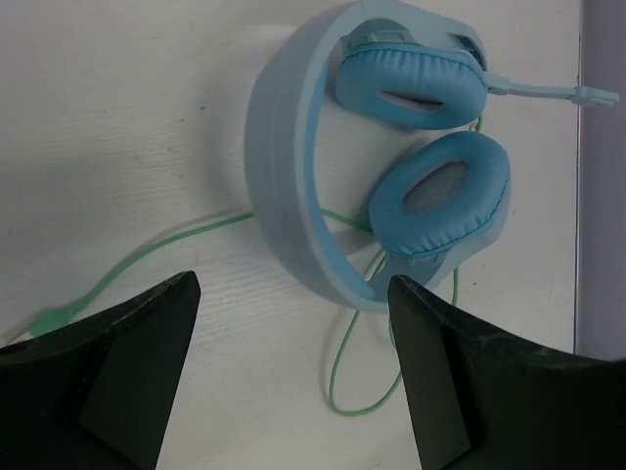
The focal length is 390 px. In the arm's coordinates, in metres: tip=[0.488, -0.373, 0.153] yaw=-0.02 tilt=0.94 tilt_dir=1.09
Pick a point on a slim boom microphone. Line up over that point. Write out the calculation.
Slim boom microphone: at (558, 93)
Going straight down, the gripper lands at: (202, 252)
Error right in the picture: about 0.239 m
Error up in the picture: about 0.114 m
Picture right, in the arm's axes = (cos(yaw), sin(yaw)) = (cos(-0.02), sin(-0.02)) = (1.000, -0.020)
Picture up, in the arm's axes = (-sin(yaw), cos(yaw)) = (0.020, 1.000)
Move = error right * picture right + error up * picture up = 0.239 * (1.000, -0.020) + 0.114 * (0.020, 1.000) = (0.241, 0.109) m
Target = tip + move = (0.488, -0.373) + (0.241, 0.109) = (0.729, -0.264) m
Distance to move = sqrt(0.241^2 + 0.109^2) = 0.265 m
Lined up already (within 0.02 m)? 0.265 >= 0.02, so no
